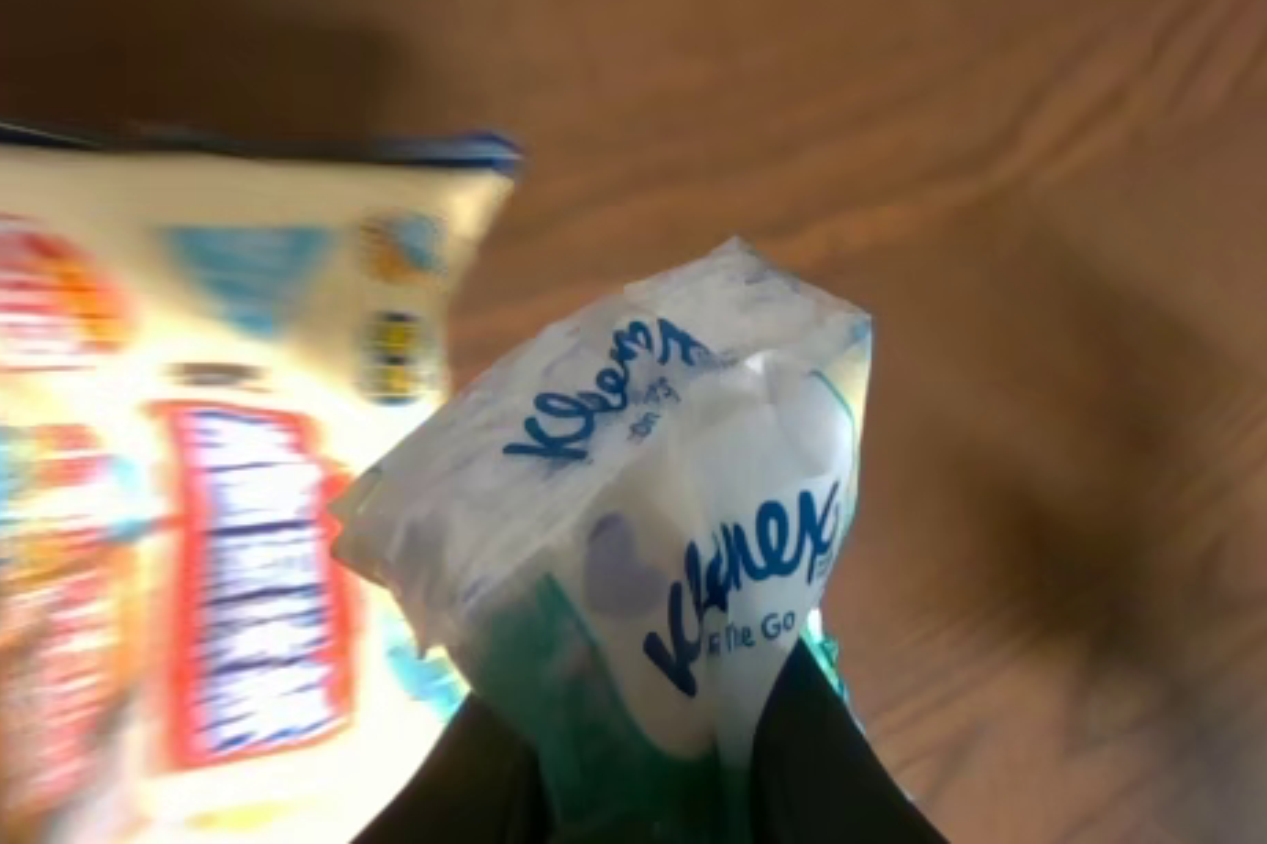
Input: Sanity check: how long is the red label at (x=267, y=614) really in centimeters?
Output: 7.2 cm
Input: Before I do anything, I need to know how wide the red label at (x=267, y=614) is. Report lengths in centimeters.
Output: 3.5 cm
Input: How much distance separates the camera from the red label at (x=267, y=614) in centimeters?
Output: 19.4 cm
